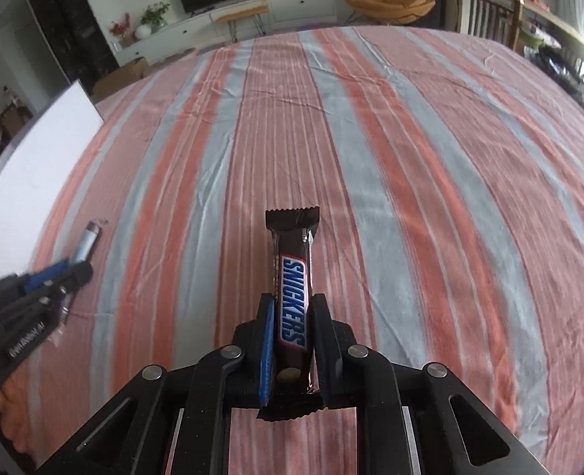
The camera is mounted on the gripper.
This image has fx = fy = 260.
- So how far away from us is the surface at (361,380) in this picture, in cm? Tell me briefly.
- The estimated depth of the surface at (361,380) from the camera is 6.7 centimeters.
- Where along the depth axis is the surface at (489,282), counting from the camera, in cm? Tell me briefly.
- The z-distance from the camera to the surface at (489,282) is 11.8 centimeters.
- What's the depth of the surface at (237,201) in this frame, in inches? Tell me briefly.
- From the viewpoint of this photo, the surface at (237,201) is 7.0 inches away.
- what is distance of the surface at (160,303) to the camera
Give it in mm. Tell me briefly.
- The surface at (160,303) lies at roughly 146 millimeters from the camera.
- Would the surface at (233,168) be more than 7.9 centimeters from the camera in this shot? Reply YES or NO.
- YES.
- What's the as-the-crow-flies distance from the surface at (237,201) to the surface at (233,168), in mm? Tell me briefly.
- The surface at (233,168) lies at a distance from the surface at (237,201) of about 35 millimeters.
